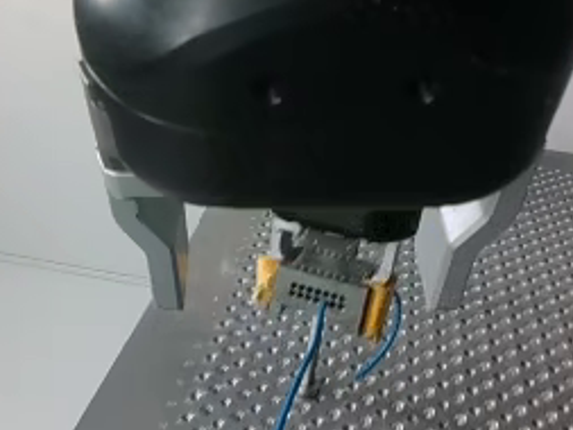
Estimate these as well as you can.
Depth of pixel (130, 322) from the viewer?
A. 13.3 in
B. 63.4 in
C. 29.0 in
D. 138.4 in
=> B
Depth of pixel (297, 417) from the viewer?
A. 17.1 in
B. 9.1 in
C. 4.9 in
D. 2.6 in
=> A
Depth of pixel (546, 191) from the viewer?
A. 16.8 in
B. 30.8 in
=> B
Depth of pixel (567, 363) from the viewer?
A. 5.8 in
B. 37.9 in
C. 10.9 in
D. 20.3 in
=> D
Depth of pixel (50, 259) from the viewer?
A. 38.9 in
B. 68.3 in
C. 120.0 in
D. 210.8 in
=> B
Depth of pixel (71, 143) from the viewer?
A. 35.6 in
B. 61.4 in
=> B
